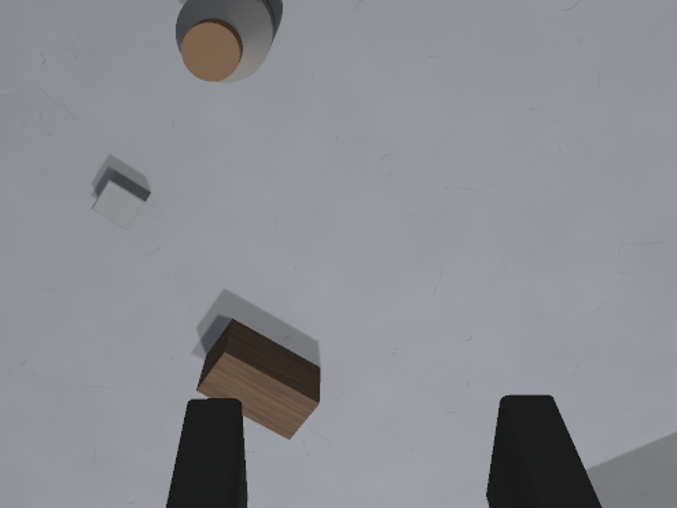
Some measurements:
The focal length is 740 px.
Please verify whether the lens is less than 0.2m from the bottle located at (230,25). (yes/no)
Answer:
no
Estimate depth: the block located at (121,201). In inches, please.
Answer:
About 21.5in from the camera.
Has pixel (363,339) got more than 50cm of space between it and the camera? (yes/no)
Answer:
yes
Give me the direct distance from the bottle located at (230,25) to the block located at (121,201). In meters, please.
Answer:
Around 0.215m.
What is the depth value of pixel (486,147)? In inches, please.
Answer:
21.6in, roughly.
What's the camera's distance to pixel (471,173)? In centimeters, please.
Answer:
Looks like 55.8cm.
